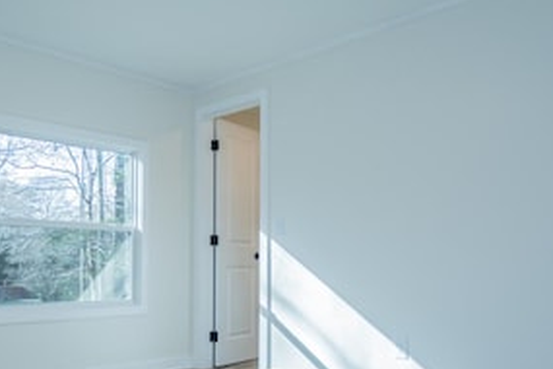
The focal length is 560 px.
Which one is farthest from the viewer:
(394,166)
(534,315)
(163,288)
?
(163,288)

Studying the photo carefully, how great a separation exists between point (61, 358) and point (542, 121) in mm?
3396

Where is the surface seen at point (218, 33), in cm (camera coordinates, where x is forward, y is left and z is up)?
(402, 43, 101)

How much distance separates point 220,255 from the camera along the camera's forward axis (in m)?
5.07

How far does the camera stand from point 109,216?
14.4ft

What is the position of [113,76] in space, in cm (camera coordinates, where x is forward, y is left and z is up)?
(452, 133, 86)

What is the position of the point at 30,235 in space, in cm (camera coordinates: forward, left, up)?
(384, 179, -37)

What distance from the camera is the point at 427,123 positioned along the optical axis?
3.80 meters

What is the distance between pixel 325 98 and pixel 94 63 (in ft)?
5.82

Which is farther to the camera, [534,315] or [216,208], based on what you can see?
[216,208]

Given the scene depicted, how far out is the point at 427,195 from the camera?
3734 millimetres

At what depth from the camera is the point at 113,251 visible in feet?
14.5

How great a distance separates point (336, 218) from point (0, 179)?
238 centimetres

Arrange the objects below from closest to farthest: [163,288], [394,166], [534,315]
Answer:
[534,315], [394,166], [163,288]

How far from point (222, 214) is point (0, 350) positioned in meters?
2.30

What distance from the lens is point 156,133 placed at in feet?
15.7

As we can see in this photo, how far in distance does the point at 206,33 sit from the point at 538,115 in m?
2.08

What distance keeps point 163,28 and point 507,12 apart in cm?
205

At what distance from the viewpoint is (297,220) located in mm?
4322

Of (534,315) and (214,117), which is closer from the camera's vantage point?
(534,315)

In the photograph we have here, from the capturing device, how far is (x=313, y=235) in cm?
422

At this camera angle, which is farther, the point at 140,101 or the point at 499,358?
the point at 140,101

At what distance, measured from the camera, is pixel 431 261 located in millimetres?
3650
